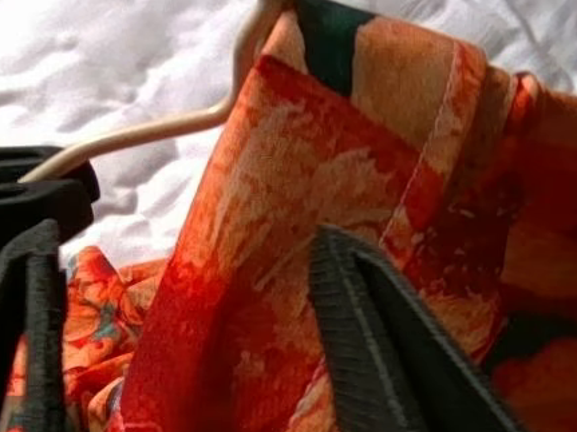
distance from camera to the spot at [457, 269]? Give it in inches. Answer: Looks like 6.7 inches.
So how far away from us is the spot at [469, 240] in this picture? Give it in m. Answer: About 0.169 meters.
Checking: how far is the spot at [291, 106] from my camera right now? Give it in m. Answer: Roughly 0.151 meters from the viewpoint.
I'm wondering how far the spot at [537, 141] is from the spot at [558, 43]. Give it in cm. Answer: I get 61.3 centimeters.
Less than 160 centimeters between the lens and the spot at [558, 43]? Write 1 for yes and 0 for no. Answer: 1
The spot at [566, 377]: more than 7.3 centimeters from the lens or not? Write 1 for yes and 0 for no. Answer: 1
